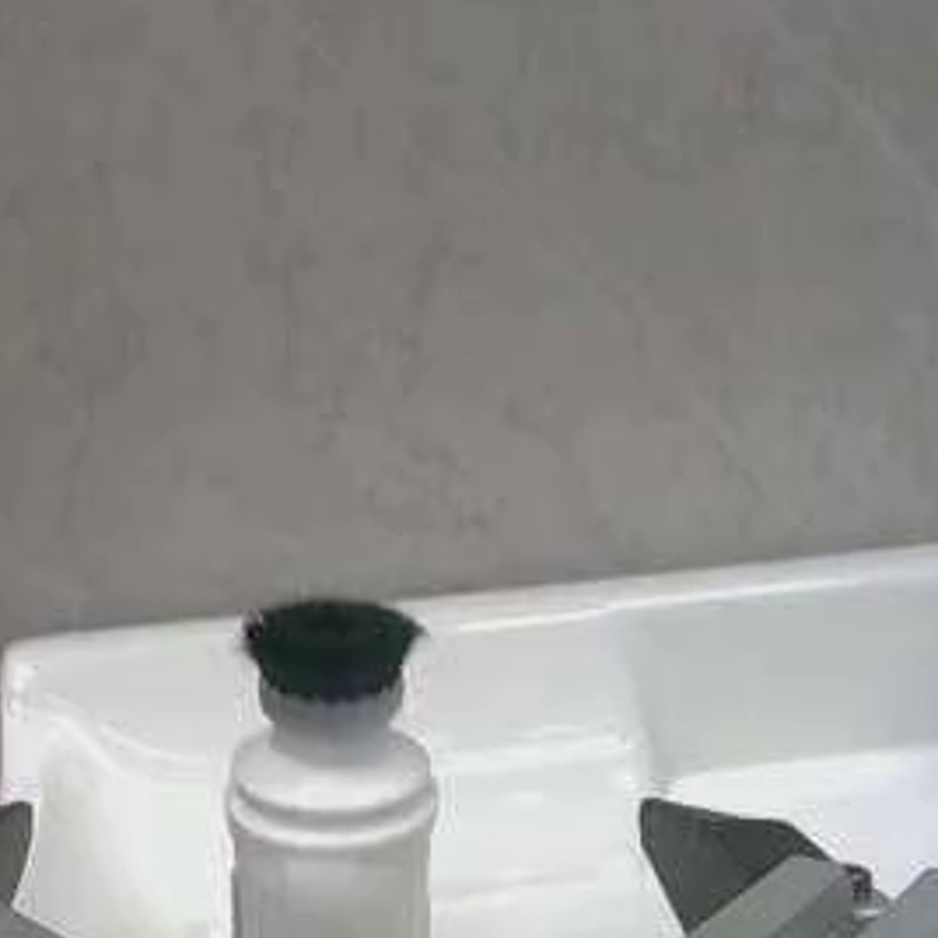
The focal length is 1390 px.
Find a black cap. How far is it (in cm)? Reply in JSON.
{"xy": [320, 652], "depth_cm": 24.3}
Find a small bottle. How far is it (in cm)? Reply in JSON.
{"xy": [337, 796], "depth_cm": 24.2}
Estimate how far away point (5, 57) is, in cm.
42.6
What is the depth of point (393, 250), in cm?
45.1
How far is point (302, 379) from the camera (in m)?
0.46
